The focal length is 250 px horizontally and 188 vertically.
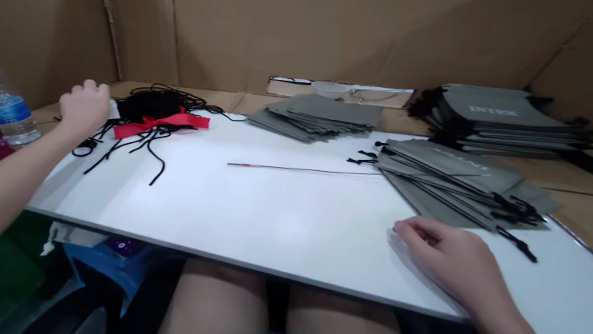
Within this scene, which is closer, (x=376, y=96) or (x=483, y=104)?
(x=483, y=104)

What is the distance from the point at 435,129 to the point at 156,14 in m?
0.816

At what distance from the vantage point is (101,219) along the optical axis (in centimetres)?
31.3

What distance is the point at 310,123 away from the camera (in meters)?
0.580

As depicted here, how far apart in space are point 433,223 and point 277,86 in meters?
0.598

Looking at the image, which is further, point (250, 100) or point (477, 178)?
point (250, 100)

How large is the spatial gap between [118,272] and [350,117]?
0.707m

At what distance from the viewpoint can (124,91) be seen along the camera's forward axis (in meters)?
0.621

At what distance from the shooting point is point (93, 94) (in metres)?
0.333

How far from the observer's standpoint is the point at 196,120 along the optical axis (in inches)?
20.06

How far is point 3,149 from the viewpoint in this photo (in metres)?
0.309

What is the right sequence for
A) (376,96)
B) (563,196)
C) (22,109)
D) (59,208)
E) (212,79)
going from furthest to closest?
(376,96)
(212,79)
(563,196)
(22,109)
(59,208)

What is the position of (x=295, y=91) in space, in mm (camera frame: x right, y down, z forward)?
(2, -313, 765)

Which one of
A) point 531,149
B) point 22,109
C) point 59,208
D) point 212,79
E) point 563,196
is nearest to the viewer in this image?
point 59,208

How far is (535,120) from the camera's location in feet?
2.168

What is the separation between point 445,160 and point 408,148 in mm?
60

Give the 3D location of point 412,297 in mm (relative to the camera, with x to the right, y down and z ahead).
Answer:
(107, 163, 333)

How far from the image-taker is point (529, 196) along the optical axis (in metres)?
0.528

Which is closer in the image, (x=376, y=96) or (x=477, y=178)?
(x=477, y=178)

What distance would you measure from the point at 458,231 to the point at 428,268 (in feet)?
0.196

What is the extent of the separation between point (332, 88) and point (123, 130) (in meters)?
0.618

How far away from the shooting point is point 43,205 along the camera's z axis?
0.303 meters

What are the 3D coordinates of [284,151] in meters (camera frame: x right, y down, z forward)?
(-0.025, -0.044, 0.513)
